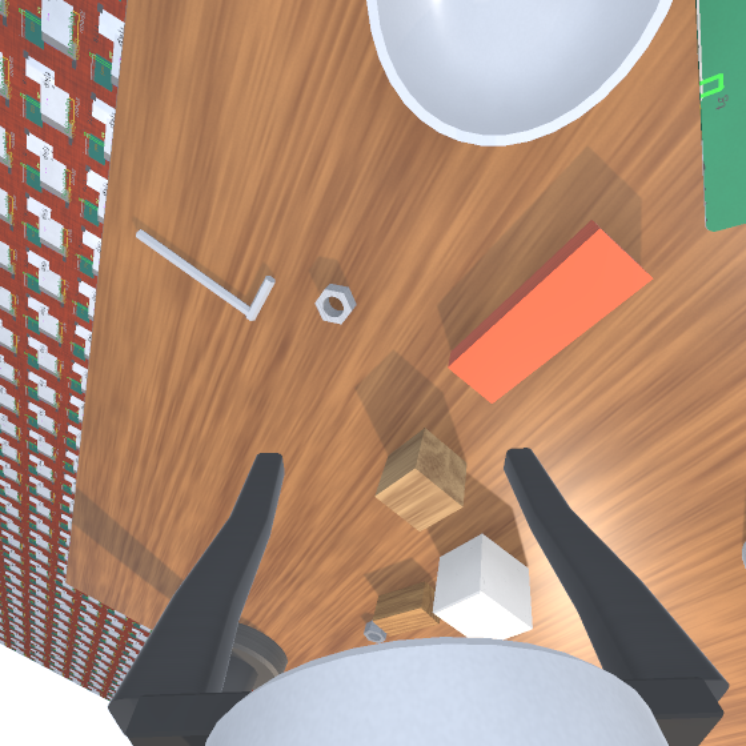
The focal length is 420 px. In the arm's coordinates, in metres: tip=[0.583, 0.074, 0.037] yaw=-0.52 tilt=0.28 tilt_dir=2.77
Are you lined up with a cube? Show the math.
Cube: at (422, 481)
Where the gripper would land: (428, 351)
Gap right in the picture ≈ 0.005 m
Gap up in the picture ≈ -0.056 m
Picture right, in the arm's axes = (cos(yaw), sin(yaw)) = (cos(-0.52), sin(-0.52)) = (0.868, -0.497)
Picture up, in the arm's axes = (-sin(yaw), cos(yaw)) = (0.497, 0.868)
Move = gap right × picture right + gap up × picture up = 0.005 × (0.868, -0.497) + (-0.056) × (0.497, 0.868) = (-0.023, -0.051) m
Goal = tip + move = (0.583, 0.074) + (-0.023, -0.051) = (0.560, 0.023) m
Distance to move = √((-0.023)² + (-0.051)²) = 0.056 m
Lined up (within 0.02 m)? 0.056 ≥ 0.02, so no
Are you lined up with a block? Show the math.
Block: at (548, 312)
Where the gripper would land: (428, 351)
Gap right in the picture ≈ 0.048 m
Gap up in the picture ≈ 0.032 m
Picture right, in the arm's axes = (cos(yaw), sin(yaw)) = (cos(-0.52), sin(-0.52)) = (0.868, -0.497)
Picture up, in the arm's axes = (-sin(yaw), cos(yaw)) = (0.497, 0.868)
Move = gap right × picture right + gap up × picture up = 0.048 × (0.868, -0.497) + 0.032 × (0.497, 0.868) = (0.058, 0.004) m
Goal = tip + move = (0.583, 0.074) + (0.058, 0.004) = (0.641, 0.078) m
Distance to move = √(0.058² + 0.004²) = 0.058 m
Lined up (within 0.02 m)? 0.058 ≥ 0.02, so no
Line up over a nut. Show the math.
Nut: at (327, 307)
Where the gripper would land: (428, 351)
Gap right in the picture ≈ -0.050 m
Gap up in the picture ≈ 0.020 m
Picture right, in the arm's axes = (cos(yaw), sin(yaw)) = (cos(-0.52), sin(-0.52)) = (0.868, -0.497)
Picture up, in the arm's axes = (-sin(yaw), cos(yaw)) = (0.497, 0.868)
Move = gap right × picture right + gap up × picture up = -0.050 × (0.868, -0.497) + 0.020 × (0.497, 0.868) = (-0.033, 0.042) m
Goal = tip + move = (0.583, 0.074) + (-0.033, 0.042) = (0.550, 0.116) m
Distance to move = √((-0.033)² + 0.042²) = 0.053 m
Lined up already (within 0.02 m)? 0.053 ≥ 0.02, so no
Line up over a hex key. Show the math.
Hex key: at (208, 281)
Where the gripper would land: (428, 351)
Gap right in the picture ≈ -0.114 m
Gap up in the picture ≈ 0.027 m
Picture right, in the arm's axes = (cos(yaw), sin(yaw)) = (cos(-0.52), sin(-0.52)) = (0.868, -0.497)
Picture up, in the arm's axes = (-sin(yaw), cos(yaw)) = (0.497, 0.868)
Move = gap right × picture right + gap up × picture up = -0.114 × (0.868, -0.497) + 0.027 × (0.497, 0.868) = (-0.086, 0.080) m
Goal = tip + move = (0.583, 0.074) + (-0.086, 0.080) = (0.497, 0.154) m
Distance to move = √((-0.086)² + 0.080²) = 0.117 m
Lined up already (within 0.02 m)? 0.117 ≥ 0.02, so no
